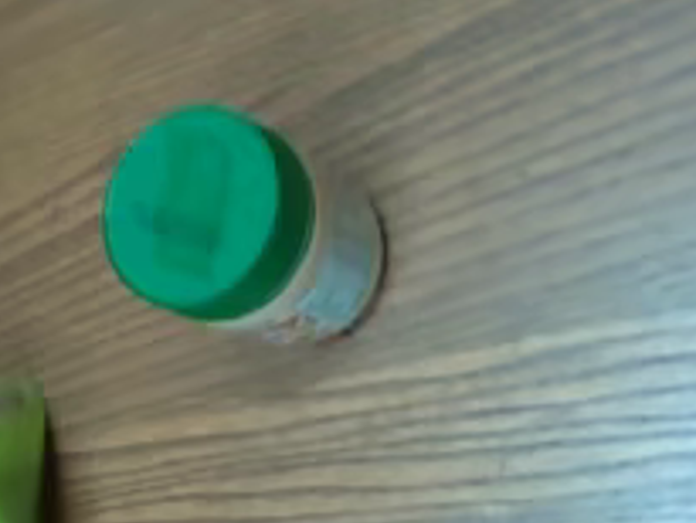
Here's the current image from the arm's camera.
The depth of point [436, 269] is 0.394 meters.
Going straight from point [130, 521] to point [514, 249] covers 0.180 meters.
Measured from the camera, point [663, 507] is 0.347 meters away.
Point [514, 249] sits 0.384 meters from the camera.
